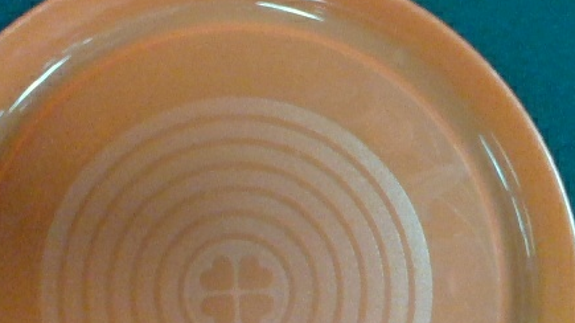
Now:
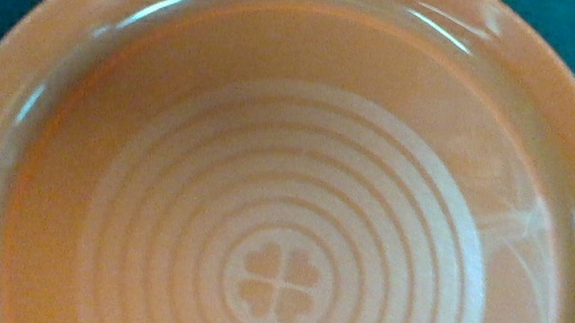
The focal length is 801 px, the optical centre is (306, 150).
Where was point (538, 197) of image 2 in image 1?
[455, 147]
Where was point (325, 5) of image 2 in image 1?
[211, 23]
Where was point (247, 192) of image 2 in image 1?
[186, 215]
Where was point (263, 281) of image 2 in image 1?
[222, 294]
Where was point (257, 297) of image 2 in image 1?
[220, 310]
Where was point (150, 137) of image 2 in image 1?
[81, 188]
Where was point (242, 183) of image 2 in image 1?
[179, 208]
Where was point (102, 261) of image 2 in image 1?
[67, 316]
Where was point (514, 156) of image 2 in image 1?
[422, 115]
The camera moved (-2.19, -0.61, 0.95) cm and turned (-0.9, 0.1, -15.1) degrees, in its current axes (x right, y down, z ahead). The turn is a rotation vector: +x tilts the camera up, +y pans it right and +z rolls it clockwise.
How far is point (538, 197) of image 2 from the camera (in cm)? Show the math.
Same point in image 1: (455, 147)
Lens distortion: small
With the camera's turn undone = (455, 147) rotated by (0.9, -0.1, 15.1) degrees = (451, 173)
Shift in x = 451 − 538 = -87 px
Pixels from centre = 451 − 306 = 145 px
Depth = (focal length × move right − pixels from centre × move ahead) / shift = (801 × (-2.19) − 145 × 0.95) / (-87) = (-1754.19 − 137.75) / (-87) = -1891.94 / (-87) = 21.7 cm
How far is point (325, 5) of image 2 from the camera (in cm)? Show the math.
Same point in image 1: (211, 23)
Lens distortion: small
With the camera's turn undone = (211, 23) rotated by (0.9, -0.1, 15.1) degrees = (247, -10)
Shift in x = 247 − 325 = -78 px
Pixels from centre = 247 − 306 = -59 px
Depth = (focal length × move right − pixels from centre × move ahead) / shift = (801 × (-2.19) − (-59) × 0.95) / (-78) = (-1754.19 − (-56.05)) / (-78) = -1698.14 / (-78) = 21.8 cm
